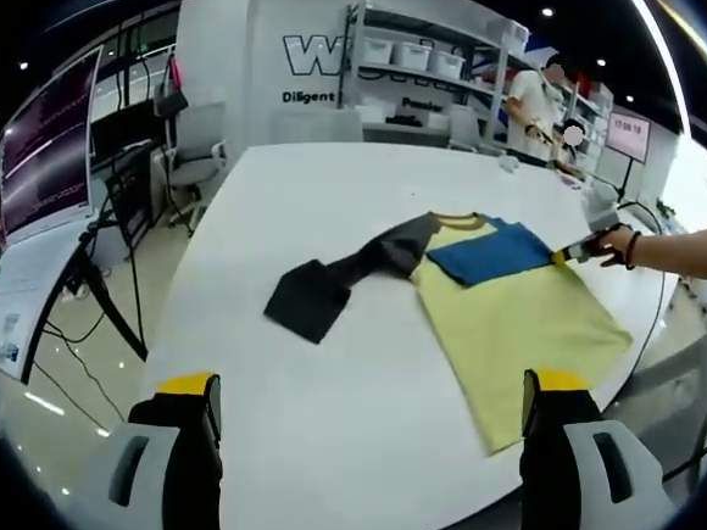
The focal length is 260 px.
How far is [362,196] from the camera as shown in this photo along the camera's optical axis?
57.1 cm

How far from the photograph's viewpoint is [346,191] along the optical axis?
0.589 meters

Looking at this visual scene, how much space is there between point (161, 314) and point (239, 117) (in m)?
2.317

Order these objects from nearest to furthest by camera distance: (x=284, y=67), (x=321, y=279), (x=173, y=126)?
(x=321, y=279) → (x=173, y=126) → (x=284, y=67)

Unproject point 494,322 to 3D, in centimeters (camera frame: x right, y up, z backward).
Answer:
(18.2, -7.6, -29.5)

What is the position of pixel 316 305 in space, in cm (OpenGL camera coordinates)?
(-4.5, -4.8, -30.8)

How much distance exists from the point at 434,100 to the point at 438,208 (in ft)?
9.105

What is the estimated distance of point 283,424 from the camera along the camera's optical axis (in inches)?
7.61

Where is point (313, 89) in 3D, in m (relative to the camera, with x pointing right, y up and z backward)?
(-0.428, 1.770, -2.164)

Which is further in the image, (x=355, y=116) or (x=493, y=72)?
(x=493, y=72)

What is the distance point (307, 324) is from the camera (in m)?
0.285

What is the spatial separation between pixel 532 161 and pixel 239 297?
1862 millimetres

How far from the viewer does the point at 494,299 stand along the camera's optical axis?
329 millimetres

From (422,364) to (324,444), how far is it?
12.9 cm

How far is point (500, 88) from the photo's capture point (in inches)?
74.54

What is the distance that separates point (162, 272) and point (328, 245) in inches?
62.26

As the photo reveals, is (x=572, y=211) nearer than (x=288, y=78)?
Yes

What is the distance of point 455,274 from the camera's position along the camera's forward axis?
35.7cm

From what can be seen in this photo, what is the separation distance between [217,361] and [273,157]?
0.762m

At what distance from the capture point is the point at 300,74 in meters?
2.028

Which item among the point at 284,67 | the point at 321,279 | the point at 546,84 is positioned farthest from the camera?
the point at 284,67

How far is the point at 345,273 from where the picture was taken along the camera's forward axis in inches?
13.55

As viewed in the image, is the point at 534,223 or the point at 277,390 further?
the point at 534,223
